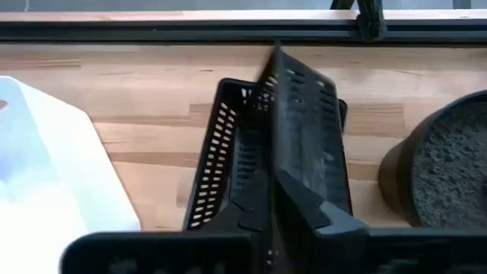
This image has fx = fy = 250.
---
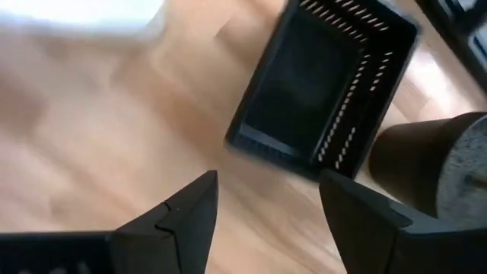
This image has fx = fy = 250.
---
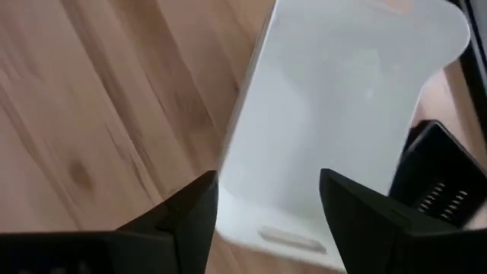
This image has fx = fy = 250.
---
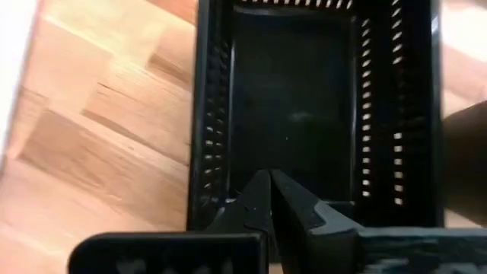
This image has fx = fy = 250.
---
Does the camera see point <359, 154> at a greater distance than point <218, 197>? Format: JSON {"value": true}
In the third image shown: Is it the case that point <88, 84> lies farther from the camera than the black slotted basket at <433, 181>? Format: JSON {"value": false}
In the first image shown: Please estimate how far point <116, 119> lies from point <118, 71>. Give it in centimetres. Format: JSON {"value_cm": 5.9}
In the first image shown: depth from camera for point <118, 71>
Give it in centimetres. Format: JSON {"value_cm": 29.9}
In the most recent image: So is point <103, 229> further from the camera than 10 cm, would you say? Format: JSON {"value": true}
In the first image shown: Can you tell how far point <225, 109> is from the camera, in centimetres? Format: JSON {"value_cm": 20.3}
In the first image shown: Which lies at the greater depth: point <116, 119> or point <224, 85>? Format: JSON {"value": "point <116, 119>"}
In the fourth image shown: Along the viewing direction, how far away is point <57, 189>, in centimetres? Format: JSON {"value_cm": 16.3}
